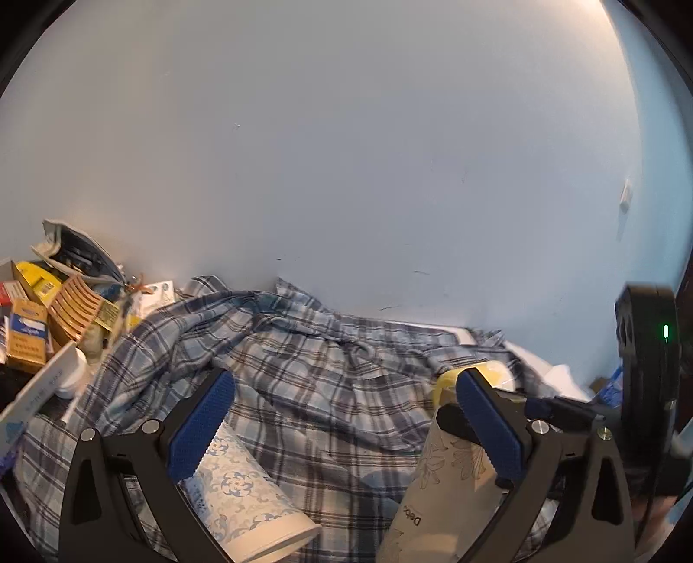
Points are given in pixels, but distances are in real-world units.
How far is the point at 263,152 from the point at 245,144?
0.03 metres

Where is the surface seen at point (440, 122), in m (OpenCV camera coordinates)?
(0.153, -0.275, 0.349)

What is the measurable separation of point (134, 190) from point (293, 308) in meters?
0.36

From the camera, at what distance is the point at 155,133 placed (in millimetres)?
287

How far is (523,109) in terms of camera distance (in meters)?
0.33

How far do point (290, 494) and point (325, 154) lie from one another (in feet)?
1.43

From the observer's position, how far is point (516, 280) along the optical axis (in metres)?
0.54

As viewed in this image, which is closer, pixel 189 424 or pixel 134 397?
pixel 189 424

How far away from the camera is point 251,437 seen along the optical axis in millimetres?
248

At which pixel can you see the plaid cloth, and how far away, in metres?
[311,381], 0.327 metres

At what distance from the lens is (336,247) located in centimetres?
44.2

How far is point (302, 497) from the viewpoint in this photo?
0.659ft

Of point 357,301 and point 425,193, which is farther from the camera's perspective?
point 357,301

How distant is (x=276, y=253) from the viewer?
0.43 meters

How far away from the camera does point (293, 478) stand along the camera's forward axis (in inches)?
8.61

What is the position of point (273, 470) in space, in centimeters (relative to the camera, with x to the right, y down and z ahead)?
(-7.4, 18.3, 22.0)

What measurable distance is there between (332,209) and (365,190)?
2.40 inches

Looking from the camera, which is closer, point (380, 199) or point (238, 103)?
point (238, 103)
